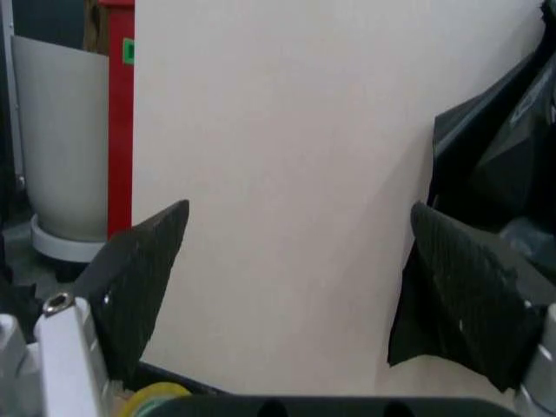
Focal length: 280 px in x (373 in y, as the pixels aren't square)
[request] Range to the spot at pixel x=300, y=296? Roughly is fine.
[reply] The spot at pixel x=300, y=296 appears at a camera distance of 484 mm.
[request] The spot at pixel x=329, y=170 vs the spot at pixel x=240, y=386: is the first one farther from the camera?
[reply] No.
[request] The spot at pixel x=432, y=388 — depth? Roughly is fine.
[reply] The camera's distance to the spot at pixel x=432, y=388 comes out to 467 mm.
